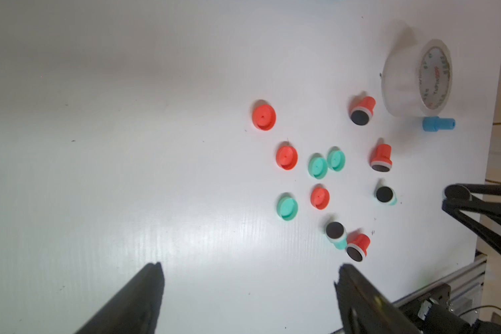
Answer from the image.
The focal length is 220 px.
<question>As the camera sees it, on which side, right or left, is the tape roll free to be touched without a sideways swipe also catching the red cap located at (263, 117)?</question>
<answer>right</answer>
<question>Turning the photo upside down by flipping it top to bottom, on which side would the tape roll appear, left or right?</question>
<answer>right</answer>
